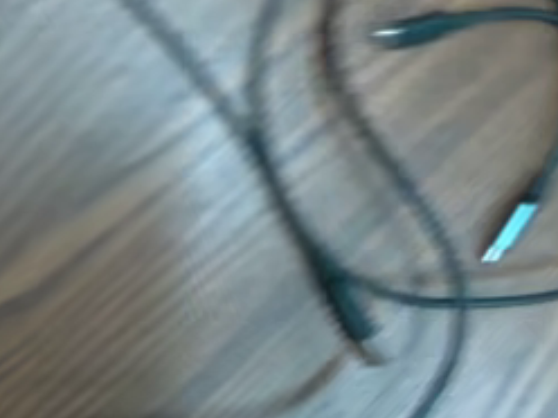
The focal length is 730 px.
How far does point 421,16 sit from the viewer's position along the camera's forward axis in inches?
10.76

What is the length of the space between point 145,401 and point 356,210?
103mm

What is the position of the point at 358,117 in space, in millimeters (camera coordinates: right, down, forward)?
(31, -35, 278)

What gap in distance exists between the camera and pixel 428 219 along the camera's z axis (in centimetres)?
28.7

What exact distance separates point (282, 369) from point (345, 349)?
0.083 feet

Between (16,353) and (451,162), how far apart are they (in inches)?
6.83

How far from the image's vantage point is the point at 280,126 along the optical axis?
0.895 ft

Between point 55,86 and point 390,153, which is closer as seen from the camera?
point 55,86

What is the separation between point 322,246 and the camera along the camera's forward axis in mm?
279

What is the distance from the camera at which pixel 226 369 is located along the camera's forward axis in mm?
275

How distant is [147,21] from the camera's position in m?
0.261

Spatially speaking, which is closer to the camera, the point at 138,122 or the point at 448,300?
the point at 138,122

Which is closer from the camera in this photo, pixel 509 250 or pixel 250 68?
pixel 250 68

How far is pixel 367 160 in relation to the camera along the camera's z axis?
11.03 inches

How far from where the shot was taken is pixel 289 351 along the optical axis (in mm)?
279

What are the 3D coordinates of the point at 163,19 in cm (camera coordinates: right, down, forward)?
(-4.1, -6.9, 26.2)

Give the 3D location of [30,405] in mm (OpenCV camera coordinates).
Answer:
(-85, 67, 263)

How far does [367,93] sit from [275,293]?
0.274 ft

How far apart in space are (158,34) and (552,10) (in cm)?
16.0

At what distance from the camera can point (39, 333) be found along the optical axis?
10.31 inches

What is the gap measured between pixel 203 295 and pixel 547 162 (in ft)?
0.487
